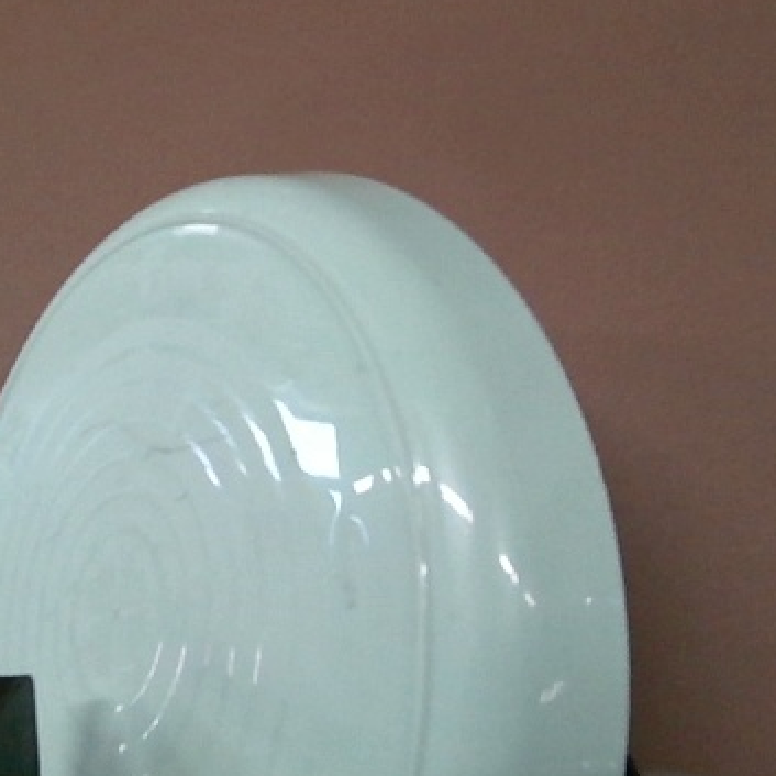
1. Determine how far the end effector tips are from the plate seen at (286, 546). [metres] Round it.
0.06 metres, roughly.
